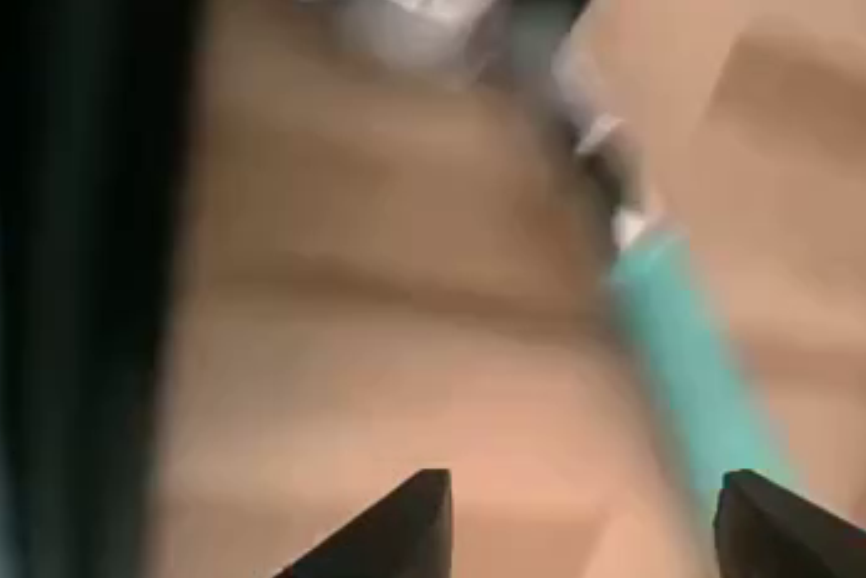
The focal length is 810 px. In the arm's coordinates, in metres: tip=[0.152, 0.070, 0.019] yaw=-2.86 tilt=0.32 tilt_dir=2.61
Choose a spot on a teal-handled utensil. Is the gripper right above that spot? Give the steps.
Teal-handled utensil: pixel (693, 405)
Spot straight below the gripper: (551, 389)
Gap right in the picture ≈ 0.023 m
Gap up in the picture ≈ -0.004 m
Picture right, in the arm's axes = (cos(yaw), sin(yaw)) = (cos(-2.86), sin(-2.86)) = (-0.961, -0.278)
Picture up, in the arm's axes = (-sin(yaw), cos(yaw)) = (0.278, -0.961)
Move = gap right · picture right + gap up · picture up = 0.023 · (-0.961, -0.278) + (-0.004) · (0.278, -0.961) = (-0.023, -0.003) m
New position = tip + move = (0.152, 0.070) + (-0.023, -0.003) = (0.129, 0.067) m
Distance to move = √((-0.023)² + (-0.003)²) = 0.023 m
Lined up (within 0.02 m)? 0.023 ≥ 0.02, so no
